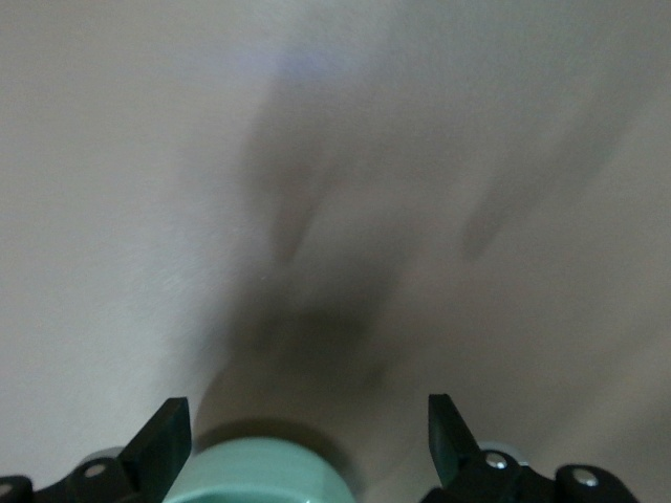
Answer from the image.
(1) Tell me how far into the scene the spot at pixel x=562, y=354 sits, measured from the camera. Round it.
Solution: Around 23 centimetres.
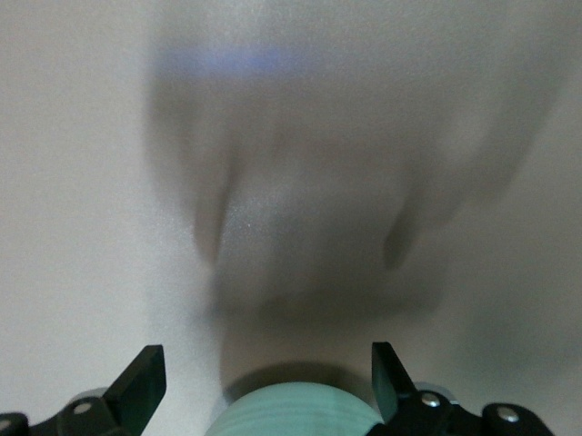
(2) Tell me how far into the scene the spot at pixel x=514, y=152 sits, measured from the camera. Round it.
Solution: Around 15 centimetres.
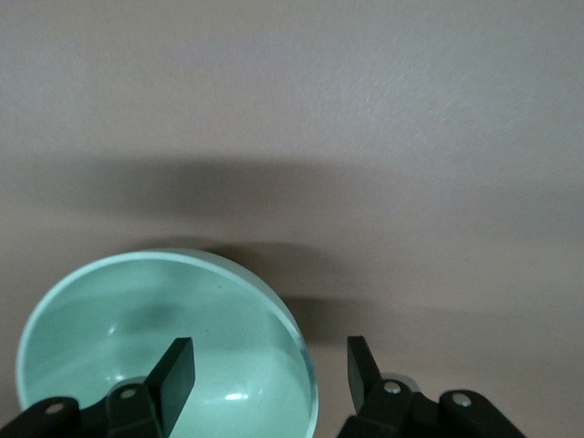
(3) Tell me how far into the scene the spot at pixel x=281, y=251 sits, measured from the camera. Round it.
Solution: Around 19 centimetres.
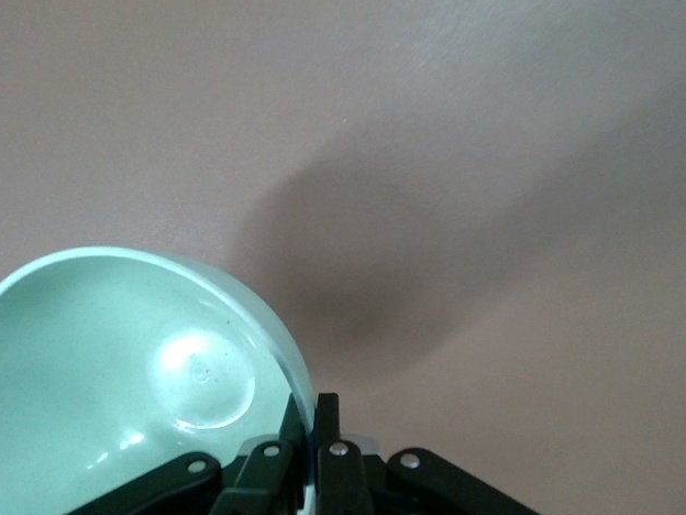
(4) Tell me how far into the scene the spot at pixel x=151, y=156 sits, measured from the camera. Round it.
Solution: Around 26 centimetres.
